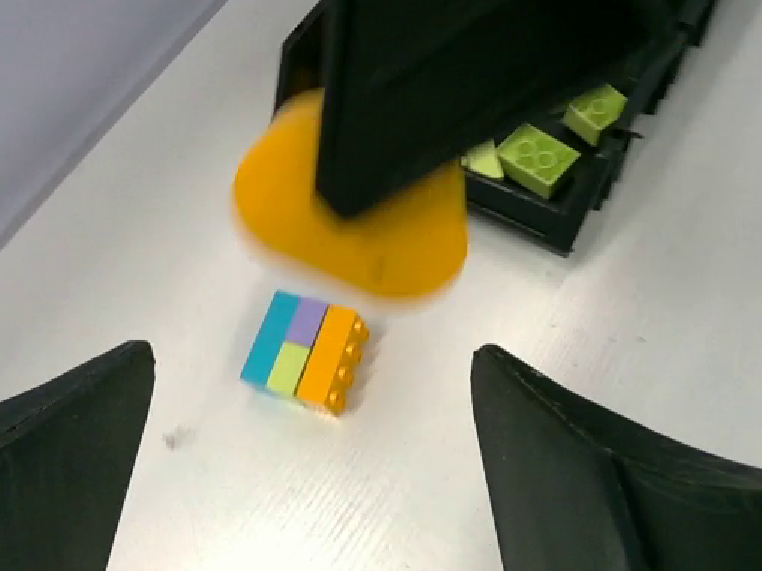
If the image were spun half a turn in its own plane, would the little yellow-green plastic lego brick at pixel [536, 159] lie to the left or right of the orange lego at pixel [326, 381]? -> Left.
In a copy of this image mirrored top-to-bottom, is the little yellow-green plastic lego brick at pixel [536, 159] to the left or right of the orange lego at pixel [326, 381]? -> Right.
